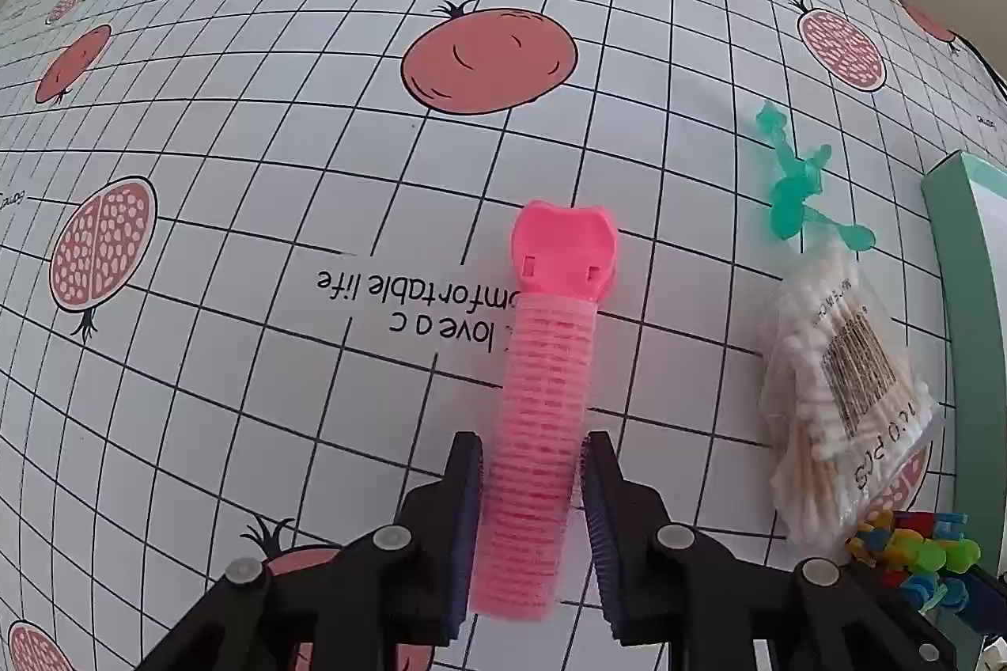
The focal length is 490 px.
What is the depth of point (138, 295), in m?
0.140
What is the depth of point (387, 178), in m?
0.157
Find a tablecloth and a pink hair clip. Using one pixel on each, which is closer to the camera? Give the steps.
Tablecloth: pixel (213, 333), depth: about 13.9 cm
Pink hair clip: pixel (541, 412), depth: about 11.7 cm
Depths: 11.7 < 13.9
Closer: pink hair clip
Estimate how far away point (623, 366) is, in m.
0.144
